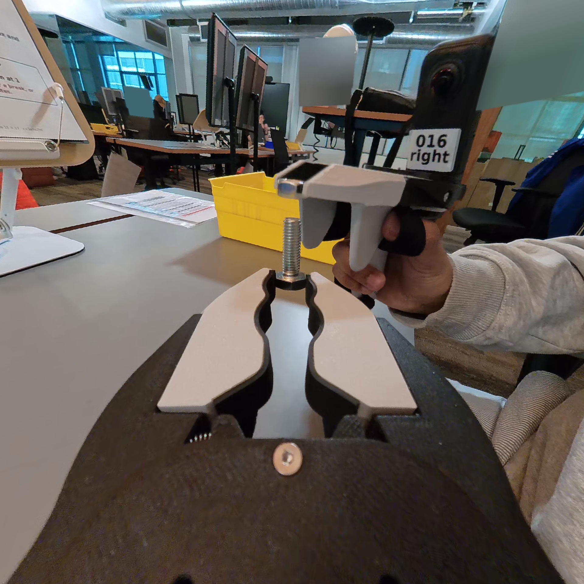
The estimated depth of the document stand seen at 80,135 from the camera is 13.2 in.
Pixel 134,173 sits 94.7 in from the camera.
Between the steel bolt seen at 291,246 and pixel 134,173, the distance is 117.3 in.
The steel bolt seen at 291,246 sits 4.9 in from the camera.
